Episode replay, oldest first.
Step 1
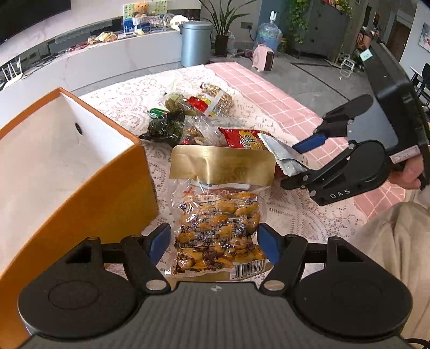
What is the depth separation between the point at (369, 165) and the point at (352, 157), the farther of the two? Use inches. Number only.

0.9

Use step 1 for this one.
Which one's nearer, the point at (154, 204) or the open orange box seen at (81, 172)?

point at (154, 204)

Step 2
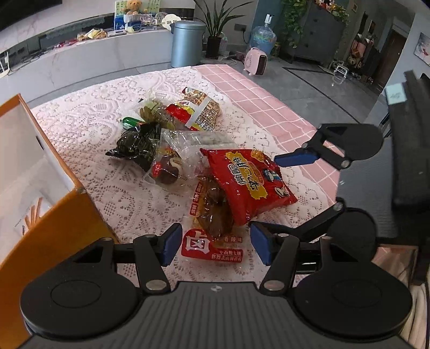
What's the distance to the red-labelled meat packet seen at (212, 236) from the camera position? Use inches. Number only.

7.8

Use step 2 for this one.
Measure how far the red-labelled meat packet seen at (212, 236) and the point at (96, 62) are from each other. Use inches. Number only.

62.9

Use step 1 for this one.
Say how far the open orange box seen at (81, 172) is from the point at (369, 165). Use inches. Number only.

14.0

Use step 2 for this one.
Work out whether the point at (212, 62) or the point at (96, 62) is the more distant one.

point at (212, 62)

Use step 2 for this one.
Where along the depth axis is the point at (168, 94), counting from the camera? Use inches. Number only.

14.7

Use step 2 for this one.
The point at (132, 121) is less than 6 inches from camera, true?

no

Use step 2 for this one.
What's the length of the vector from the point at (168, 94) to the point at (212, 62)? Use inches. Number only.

60.3

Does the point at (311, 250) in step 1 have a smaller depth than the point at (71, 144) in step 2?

yes

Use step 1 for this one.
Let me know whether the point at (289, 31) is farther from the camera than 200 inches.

no

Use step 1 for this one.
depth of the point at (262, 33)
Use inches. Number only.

71.7

